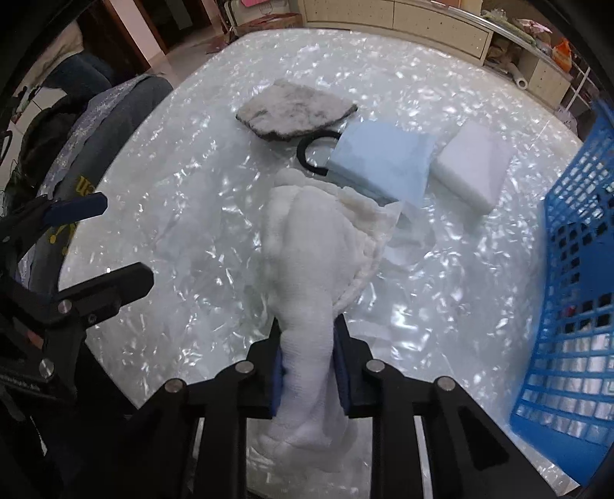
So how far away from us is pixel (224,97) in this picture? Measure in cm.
About 21.8 centimetres.

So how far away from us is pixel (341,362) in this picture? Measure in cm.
About 7.9 centimetres.

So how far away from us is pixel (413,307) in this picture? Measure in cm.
About 13.1 centimetres.

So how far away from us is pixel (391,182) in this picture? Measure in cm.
About 14.2 centimetres.

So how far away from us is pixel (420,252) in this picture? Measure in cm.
About 14.0 centimetres.

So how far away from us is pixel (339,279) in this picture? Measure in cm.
About 9.6 centimetres.

